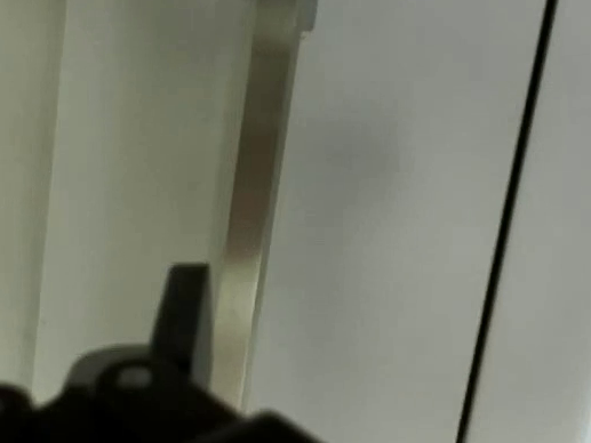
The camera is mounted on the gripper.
A string stretched from pixel (392, 359) to pixel (472, 43) would measure 10.9 centimeters.
Pixel (392, 359) appears at a camera distance of 28.9 centimeters.
The image puts pixel (268, 77) at a depth of 25.0 centimeters.
In this image, the depth of pixel (65, 155) is roughly 29.8 centimeters.
